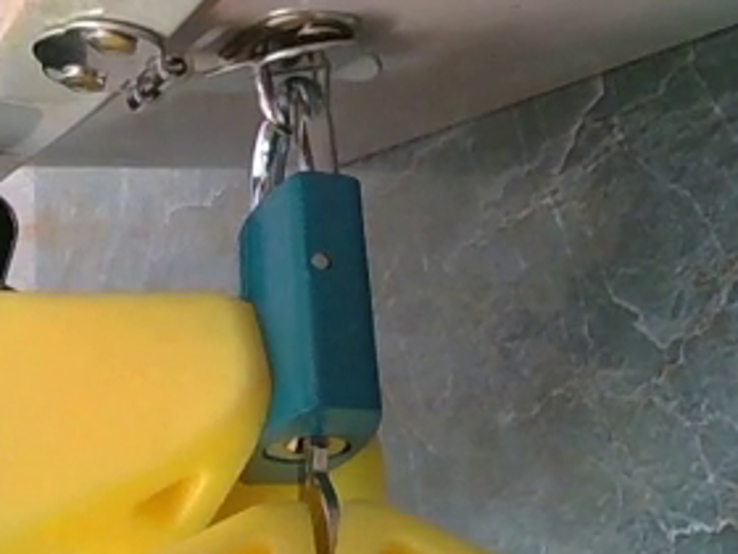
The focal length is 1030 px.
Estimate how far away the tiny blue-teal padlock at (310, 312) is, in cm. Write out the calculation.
Real span ≈ 2.6 cm
Edges: (308, 172), (312, 441)
Span in pixels = √((312 − 308)² + (441 − 172)²) = 269 px
Distance = focal length × real span / span in pixels = 1030 × 2.6 / 269 = 10.0 cm
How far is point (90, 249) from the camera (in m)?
0.485
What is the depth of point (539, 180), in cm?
16.5
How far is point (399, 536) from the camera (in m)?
0.084
